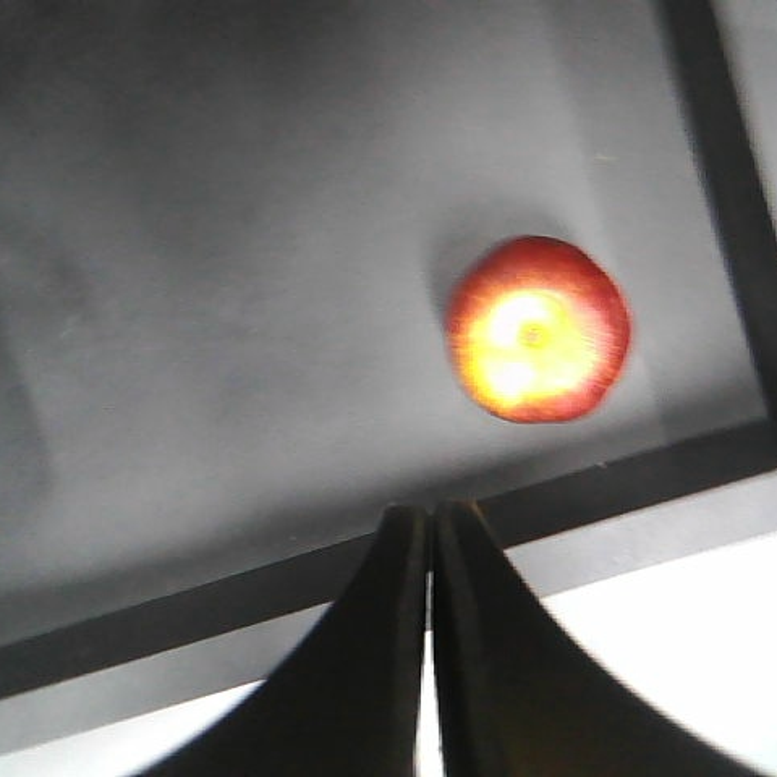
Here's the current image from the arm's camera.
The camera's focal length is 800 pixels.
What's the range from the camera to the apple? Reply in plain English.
11.3 inches.

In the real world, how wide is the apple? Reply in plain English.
Approximately 2.7 inches.

